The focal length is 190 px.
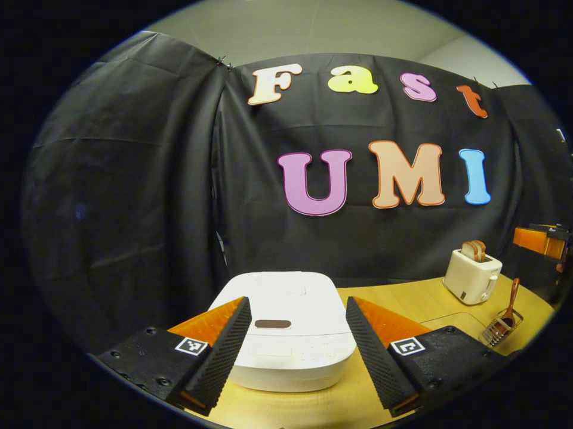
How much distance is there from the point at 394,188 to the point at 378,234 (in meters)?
0.214

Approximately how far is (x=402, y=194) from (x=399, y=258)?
0.299 meters

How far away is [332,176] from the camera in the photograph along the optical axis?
2.306ft

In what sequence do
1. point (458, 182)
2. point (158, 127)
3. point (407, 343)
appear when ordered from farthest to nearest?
point (458, 182), point (158, 127), point (407, 343)

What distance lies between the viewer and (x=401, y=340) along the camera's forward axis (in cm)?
6.2

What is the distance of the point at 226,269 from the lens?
0.835 m

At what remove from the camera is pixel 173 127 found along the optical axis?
0.545m

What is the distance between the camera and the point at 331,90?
2.124 feet

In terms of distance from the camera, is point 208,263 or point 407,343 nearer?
point 407,343

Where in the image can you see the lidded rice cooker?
(288,328)

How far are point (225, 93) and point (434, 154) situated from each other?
101.7cm

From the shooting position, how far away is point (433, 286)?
49.7 cm

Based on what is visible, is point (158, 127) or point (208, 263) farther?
point (208, 263)

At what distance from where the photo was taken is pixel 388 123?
594mm

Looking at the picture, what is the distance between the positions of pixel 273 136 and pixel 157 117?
48.8cm

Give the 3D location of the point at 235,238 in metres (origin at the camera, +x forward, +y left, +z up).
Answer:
(0.799, 0.221, -0.115)

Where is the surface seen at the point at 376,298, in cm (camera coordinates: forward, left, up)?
(51.9, -29.2, -31.3)

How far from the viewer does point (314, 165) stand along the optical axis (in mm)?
722
